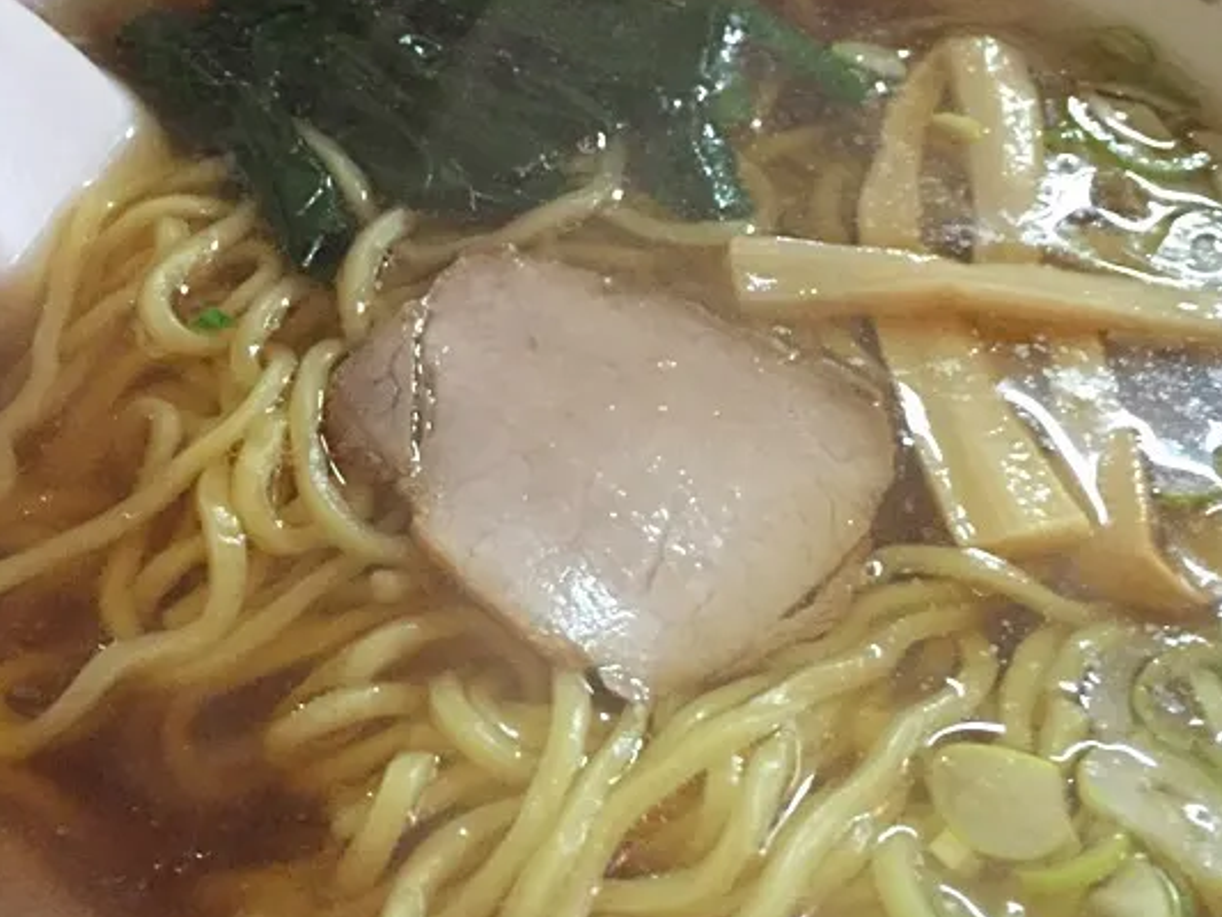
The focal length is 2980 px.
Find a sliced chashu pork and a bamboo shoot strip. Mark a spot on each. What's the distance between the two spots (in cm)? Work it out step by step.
Sliced chashu pork: pixel (613, 464), depth ≈ 32.6 cm
Bamboo shoot strip: pixel (1071, 356), depth ≈ 33.3 cm
Difference across the image ≈ 5.3 cm
Depth difference = 33.3 − 32.6 = 0.7 cm
Distance = √(difference across the image² + depth difference²) = √(5.3² + 0.7²) = 5.3 cm
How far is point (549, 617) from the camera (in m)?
0.31
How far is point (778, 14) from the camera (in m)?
0.38
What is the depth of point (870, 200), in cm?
35.2
